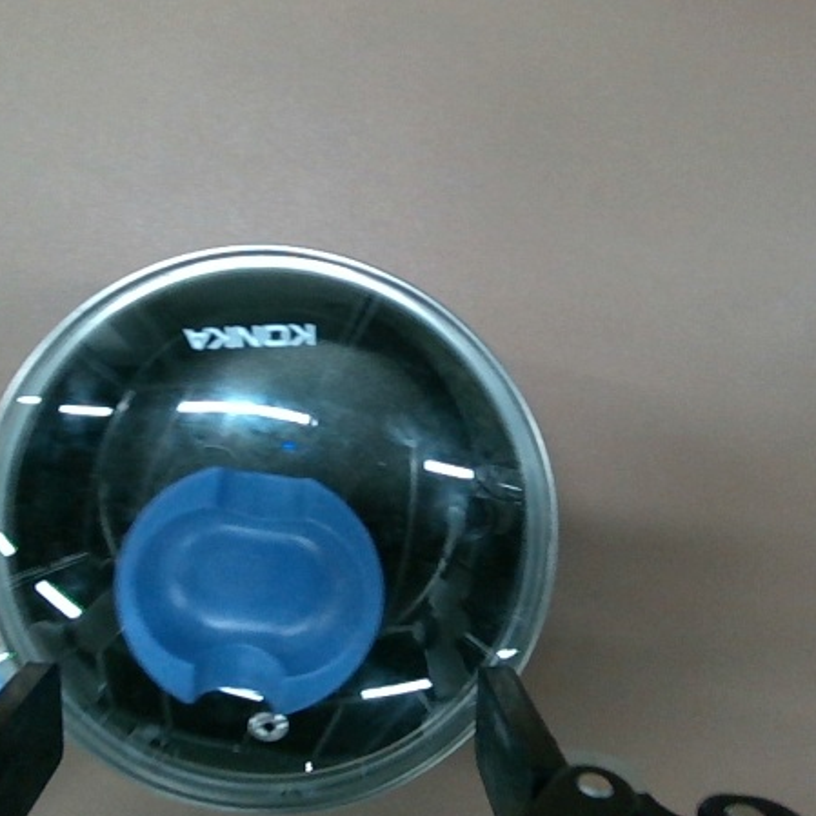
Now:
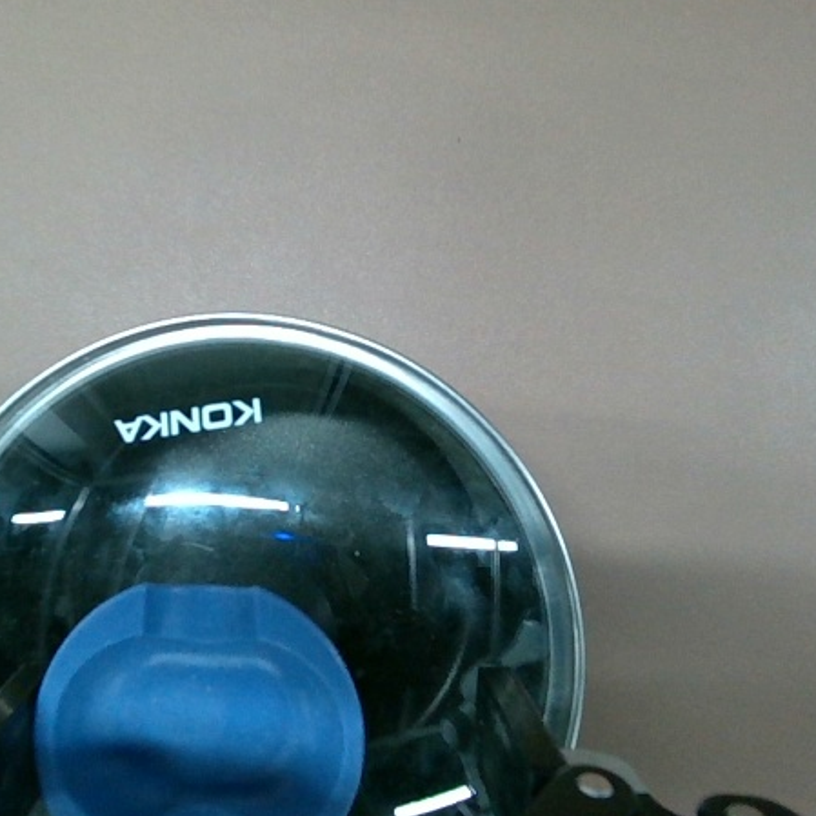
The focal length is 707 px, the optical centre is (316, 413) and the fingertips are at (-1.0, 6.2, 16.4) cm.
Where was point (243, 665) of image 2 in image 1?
[287, 540]
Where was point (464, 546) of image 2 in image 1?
[468, 469]
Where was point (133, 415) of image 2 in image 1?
[201, 326]
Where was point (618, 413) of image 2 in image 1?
[608, 374]
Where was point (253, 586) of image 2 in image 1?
[305, 477]
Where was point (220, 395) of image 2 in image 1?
[278, 317]
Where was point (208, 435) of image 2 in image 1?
[267, 351]
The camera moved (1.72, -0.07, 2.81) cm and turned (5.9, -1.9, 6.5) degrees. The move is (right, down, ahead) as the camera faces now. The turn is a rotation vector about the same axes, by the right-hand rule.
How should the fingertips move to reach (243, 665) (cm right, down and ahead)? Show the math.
In image 1: (287, 540)
Lens distortion: small
With the camera's turn undone = (287, 540) rotated by (-5.9, 1.9, -6.5) degrees = (329, 618)
Shift in x = 329 - 243 = 86 px
Pixels from centre = 329 - 316 = 13 px
Depth = (focal length * move right - pixels from centre * move ahead) / shift = (707 * 1.72 - 13 * 2.81) / 86 = (1216.04 - 36.53) / 86 = 1179.51 / 86 = 13.7 cm
Right of the camera = (x - centre x) * depth / focal length = (243 - 316) * 13.7 / 707 = -1.4 cm
Down from the camera = (y - centre y) * depth / focal length = (665 - 413) * 13.7 / 707 = 4.9 cm
From the fingertips = (right, down, depth) - fingertips = (-1.4, 4.9, 13.7) - (-1.0, 6.2, 16.4) = (-0.4, -1.3, -2.7) cm
Between the fingers? maybe
